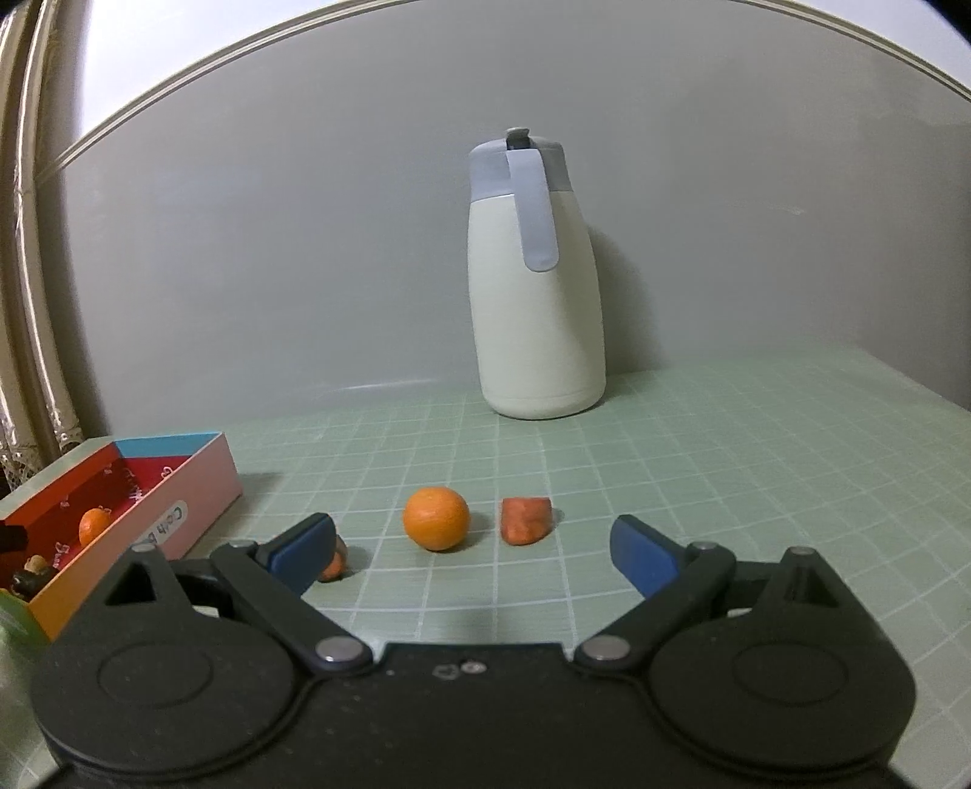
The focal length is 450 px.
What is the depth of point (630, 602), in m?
0.20
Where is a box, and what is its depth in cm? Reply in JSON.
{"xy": [163, 488], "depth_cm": 25.8}
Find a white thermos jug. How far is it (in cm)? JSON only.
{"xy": [534, 294], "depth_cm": 37.9}
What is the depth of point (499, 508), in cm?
29.7
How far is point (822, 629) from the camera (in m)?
0.05
